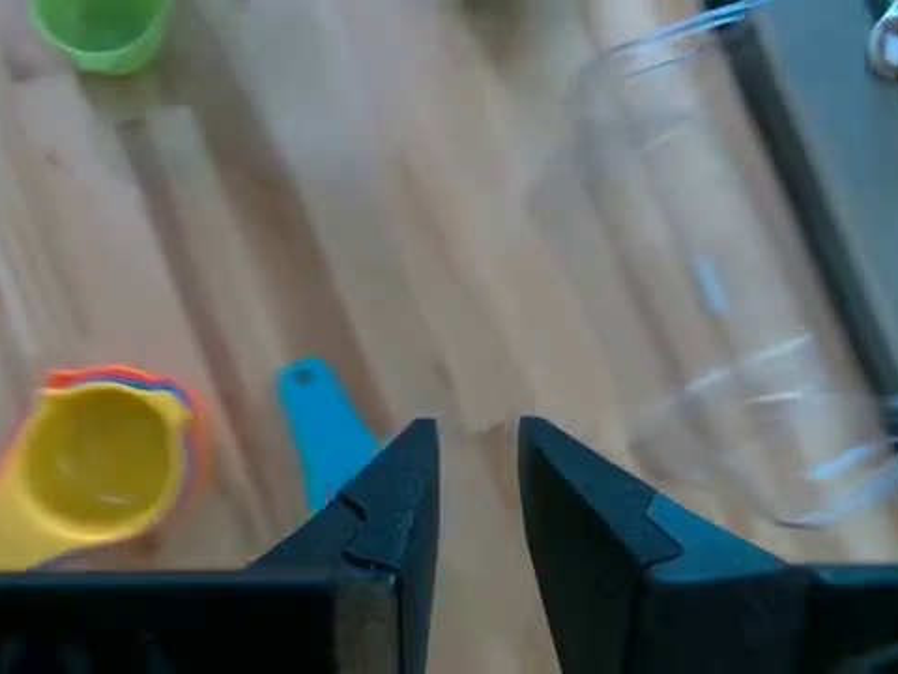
Prompt: in my own camera frame should I move up or down so I'm pointing straight at the yellow cup at (85, 485)
Response: Down.

Prompt: Measure the sideways offset of the yellow cup at (85, 485) from the jaws.
Response: Left by 18.4 centimetres.

Prompt: In the direction the gripper is pointing, how far off is the yellow cup at (85, 485)?
Response: 16.1 centimetres.

